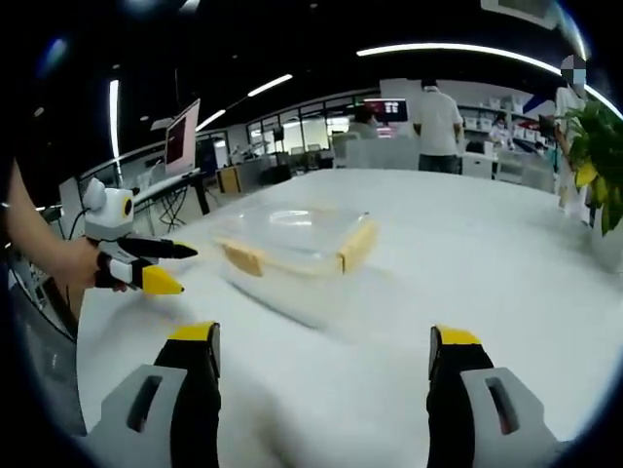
For the surface at x=362, y=122 and the surface at x=388, y=92, which is farther from the camera? Format: JSON Answer: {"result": "surface at x=388, y=92"}
How long would a straight line from the surface at x=335, y=97 to the surface at x=388, y=92 be, in m? Roughly is fine. Format: JSON Answer: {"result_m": 1.5}
Guess how far the surface at x=465, y=226 is from the lens. (Unit: m) Roughly is fine. Format: JSON Answer: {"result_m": 0.3}
